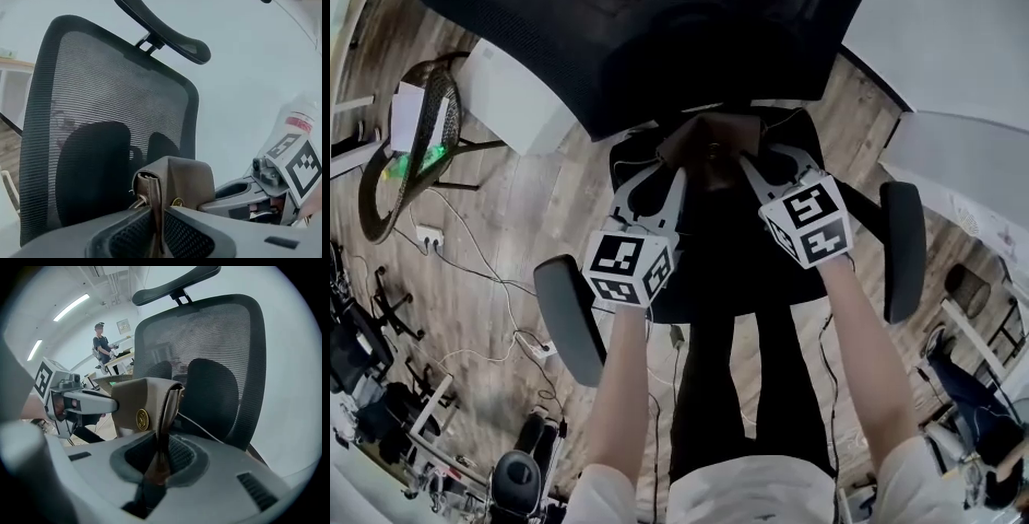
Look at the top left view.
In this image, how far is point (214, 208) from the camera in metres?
0.12

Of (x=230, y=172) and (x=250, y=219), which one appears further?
(x=230, y=172)

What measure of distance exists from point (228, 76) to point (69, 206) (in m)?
0.86

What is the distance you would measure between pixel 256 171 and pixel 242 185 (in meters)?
0.03

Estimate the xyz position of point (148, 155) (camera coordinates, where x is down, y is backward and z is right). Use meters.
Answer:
(0.061, -0.262, -0.029)

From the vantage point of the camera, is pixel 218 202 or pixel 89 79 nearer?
pixel 218 202

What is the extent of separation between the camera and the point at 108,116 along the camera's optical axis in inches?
8.55

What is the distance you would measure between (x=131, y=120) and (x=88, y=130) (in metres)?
0.10

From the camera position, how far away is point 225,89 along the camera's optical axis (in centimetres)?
64.3

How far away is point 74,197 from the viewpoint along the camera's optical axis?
138 mm

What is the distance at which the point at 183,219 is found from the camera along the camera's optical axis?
71 millimetres

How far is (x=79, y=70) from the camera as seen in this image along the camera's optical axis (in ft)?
0.64

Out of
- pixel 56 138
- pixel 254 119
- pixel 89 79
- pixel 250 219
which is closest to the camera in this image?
pixel 250 219

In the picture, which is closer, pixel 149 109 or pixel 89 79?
pixel 89 79

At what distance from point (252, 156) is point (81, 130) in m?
0.98

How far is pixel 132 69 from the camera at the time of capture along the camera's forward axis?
0.30 metres

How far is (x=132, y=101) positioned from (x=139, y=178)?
0.673 ft

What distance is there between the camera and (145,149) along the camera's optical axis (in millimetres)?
261

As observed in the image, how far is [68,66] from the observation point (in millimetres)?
178

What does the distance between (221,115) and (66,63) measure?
2.402 ft

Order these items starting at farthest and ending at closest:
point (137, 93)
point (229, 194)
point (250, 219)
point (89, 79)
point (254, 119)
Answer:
point (254, 119)
point (137, 93)
point (89, 79)
point (229, 194)
point (250, 219)

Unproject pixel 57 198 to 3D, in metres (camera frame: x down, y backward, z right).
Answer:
(0.100, -0.118, -0.162)

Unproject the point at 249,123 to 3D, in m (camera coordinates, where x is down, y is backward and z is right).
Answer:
(-0.057, -0.667, 0.569)
